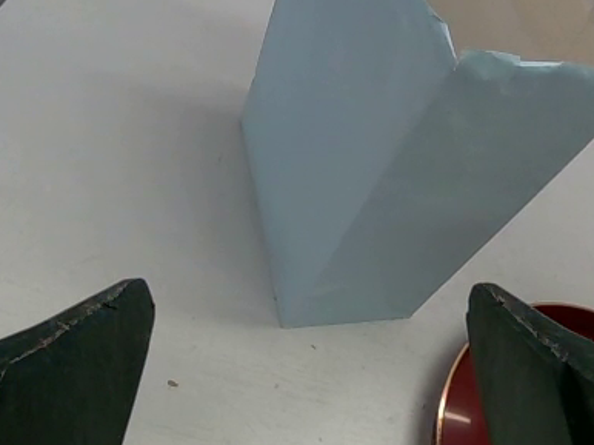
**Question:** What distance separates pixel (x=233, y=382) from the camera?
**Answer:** 415 millimetres

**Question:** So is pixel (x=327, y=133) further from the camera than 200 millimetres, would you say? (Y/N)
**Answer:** Y

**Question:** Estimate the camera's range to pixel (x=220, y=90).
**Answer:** 571 millimetres

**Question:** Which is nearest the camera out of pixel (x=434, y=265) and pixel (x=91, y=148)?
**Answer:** pixel (x=434, y=265)

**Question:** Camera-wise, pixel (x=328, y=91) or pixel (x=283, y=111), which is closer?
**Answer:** pixel (x=328, y=91)

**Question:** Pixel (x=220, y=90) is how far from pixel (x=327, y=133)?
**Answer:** 231 millimetres

